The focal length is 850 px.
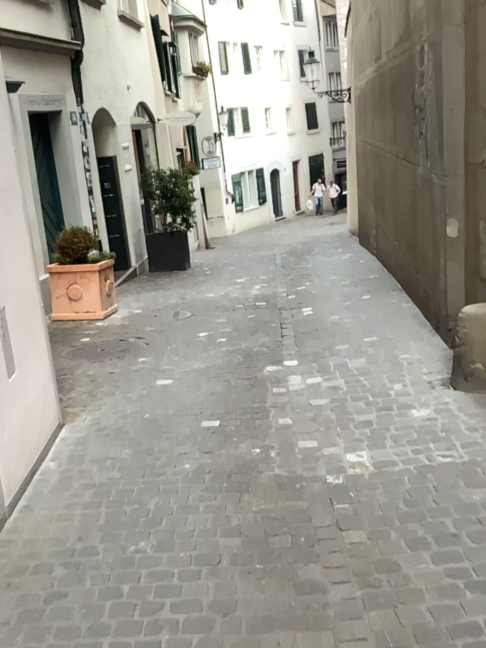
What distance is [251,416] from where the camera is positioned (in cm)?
469

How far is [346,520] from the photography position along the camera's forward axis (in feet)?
10.9

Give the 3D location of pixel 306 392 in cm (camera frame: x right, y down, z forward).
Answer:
(37, 40, 501)

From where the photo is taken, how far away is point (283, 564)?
3.00 metres

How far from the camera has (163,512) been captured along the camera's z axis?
3.49 meters

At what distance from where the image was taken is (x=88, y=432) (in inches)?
181

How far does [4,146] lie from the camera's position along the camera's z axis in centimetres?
398

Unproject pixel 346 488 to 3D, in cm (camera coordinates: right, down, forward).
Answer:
(44, 70, 363)

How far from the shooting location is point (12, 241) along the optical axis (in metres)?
4.12

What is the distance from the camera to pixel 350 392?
16.2 ft

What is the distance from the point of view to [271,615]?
8.78 ft
